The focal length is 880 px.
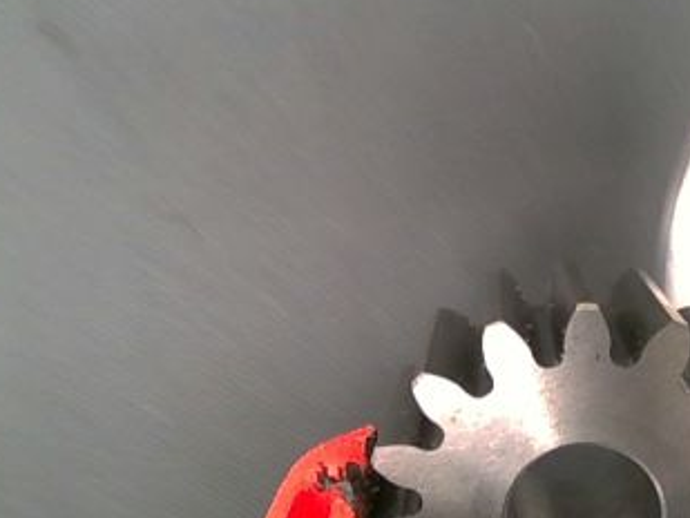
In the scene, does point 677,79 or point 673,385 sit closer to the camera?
point 673,385

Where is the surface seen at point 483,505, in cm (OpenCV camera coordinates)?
(1.3, 2.3, 8.2)

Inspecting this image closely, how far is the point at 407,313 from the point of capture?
144 millimetres

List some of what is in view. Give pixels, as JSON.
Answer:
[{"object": "smaller gear", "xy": [583, 512]}]

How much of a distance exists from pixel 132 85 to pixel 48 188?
0.02 meters

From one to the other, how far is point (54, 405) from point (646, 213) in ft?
0.34

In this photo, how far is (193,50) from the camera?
0.14 meters

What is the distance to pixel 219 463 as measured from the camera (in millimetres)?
153

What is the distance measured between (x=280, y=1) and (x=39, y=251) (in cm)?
5.6

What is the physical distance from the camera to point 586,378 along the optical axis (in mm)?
78

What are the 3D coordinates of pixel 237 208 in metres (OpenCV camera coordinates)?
(-0.017, -0.008, 0.144)

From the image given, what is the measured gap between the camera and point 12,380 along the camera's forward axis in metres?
0.15

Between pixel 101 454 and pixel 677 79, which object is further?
pixel 101 454

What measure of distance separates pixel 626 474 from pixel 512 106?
6.8 cm

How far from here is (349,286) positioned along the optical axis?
0.473 feet

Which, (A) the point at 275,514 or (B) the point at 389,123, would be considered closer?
(A) the point at 275,514

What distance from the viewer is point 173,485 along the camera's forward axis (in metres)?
0.15

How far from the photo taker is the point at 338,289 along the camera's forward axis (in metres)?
0.14
